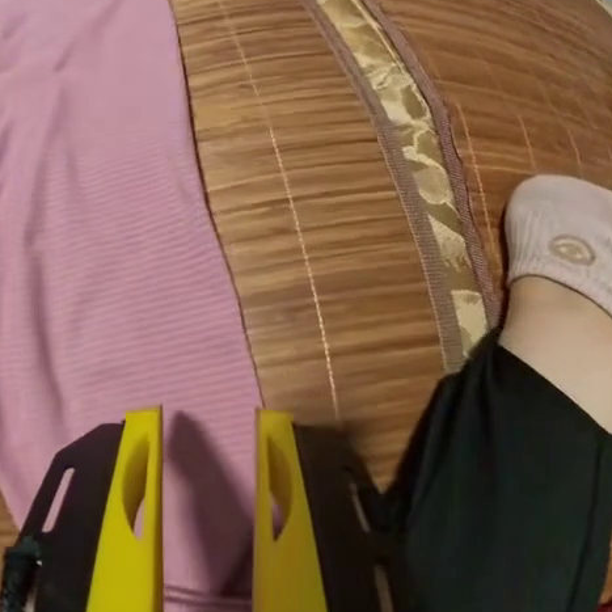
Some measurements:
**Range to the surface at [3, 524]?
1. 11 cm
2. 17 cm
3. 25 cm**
2.

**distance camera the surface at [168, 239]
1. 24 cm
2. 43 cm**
1.

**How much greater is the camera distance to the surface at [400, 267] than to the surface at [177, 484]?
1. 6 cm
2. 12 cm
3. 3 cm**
1.

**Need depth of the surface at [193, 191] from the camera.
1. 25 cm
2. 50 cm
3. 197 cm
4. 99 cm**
1.

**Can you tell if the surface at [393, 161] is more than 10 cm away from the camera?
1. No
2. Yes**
2.

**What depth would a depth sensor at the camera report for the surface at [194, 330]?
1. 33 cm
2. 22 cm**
2.

